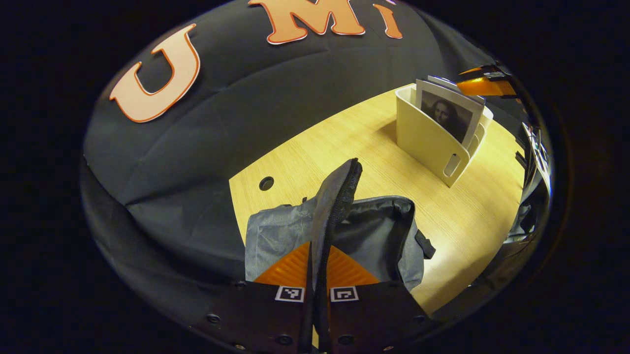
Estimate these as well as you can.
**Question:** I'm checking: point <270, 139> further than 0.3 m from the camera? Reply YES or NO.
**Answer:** YES

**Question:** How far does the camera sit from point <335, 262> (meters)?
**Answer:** approximately 0.101 m

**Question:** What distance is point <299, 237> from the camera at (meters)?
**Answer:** approximately 0.333 m

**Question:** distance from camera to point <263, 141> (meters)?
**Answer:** approximately 0.548 m

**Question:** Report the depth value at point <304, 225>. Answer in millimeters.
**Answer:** approximately 348 mm

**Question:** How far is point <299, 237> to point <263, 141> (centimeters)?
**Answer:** approximately 41.0 cm

